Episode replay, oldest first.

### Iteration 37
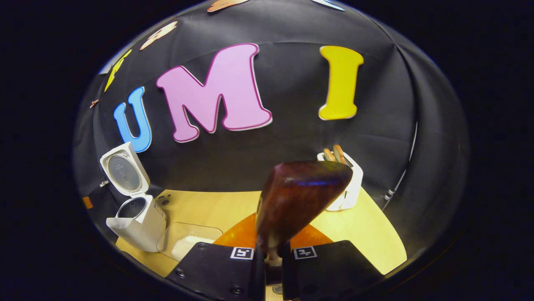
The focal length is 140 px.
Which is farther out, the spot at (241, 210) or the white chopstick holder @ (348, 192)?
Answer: spot at (241, 210)
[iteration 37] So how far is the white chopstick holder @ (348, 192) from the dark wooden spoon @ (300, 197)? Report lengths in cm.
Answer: 38.2
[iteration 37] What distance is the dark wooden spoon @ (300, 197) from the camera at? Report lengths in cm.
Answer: 4.7

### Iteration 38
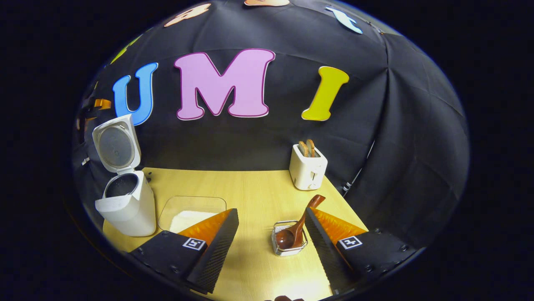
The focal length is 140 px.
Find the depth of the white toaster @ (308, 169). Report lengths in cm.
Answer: 51.7
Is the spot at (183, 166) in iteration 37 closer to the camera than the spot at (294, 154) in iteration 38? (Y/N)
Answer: Y

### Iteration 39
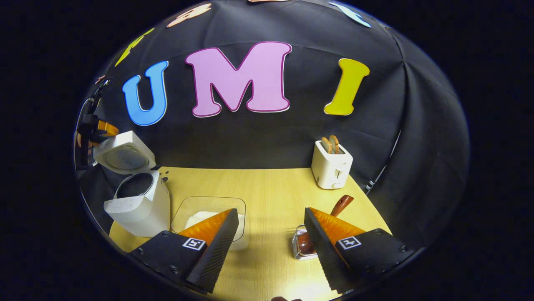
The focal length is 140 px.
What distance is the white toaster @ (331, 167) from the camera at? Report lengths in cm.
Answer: 46.2

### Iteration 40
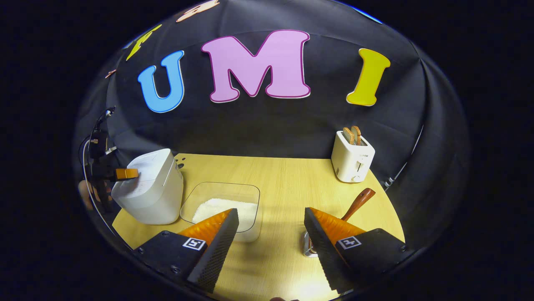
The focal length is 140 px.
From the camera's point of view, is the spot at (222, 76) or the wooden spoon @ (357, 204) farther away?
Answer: spot at (222, 76)
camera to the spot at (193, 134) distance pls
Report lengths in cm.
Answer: 59.6
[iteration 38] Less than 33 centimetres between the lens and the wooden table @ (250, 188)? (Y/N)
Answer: N
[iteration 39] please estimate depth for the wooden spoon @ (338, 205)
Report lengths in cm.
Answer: 25.0
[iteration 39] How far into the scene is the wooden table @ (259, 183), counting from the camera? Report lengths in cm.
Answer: 58.6
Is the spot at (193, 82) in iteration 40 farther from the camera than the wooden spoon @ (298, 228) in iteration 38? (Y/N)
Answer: Y
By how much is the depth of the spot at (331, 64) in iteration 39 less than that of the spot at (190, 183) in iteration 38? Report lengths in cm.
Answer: 22.1
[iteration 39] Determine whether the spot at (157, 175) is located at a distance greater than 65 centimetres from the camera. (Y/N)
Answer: N
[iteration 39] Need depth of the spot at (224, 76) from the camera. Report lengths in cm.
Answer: 36.2
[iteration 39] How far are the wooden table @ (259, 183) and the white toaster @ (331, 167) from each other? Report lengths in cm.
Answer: 31.8
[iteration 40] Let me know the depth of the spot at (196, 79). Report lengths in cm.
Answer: 37.8
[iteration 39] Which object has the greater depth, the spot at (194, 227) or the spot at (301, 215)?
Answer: spot at (301, 215)
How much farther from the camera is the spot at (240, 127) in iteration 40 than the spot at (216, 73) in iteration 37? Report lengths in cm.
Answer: 25.3
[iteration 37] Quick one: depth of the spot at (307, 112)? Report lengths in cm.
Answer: 39.1
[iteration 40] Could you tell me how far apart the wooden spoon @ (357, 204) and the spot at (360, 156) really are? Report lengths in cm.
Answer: 25.2
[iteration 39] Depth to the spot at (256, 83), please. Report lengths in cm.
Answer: 39.6
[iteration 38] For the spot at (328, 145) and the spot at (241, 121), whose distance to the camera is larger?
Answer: spot at (328, 145)
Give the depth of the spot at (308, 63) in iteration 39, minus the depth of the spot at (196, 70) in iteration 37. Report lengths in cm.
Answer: 6.3
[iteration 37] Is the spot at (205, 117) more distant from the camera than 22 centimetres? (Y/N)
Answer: Y
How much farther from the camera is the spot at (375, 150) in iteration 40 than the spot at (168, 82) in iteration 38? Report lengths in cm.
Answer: 19.2
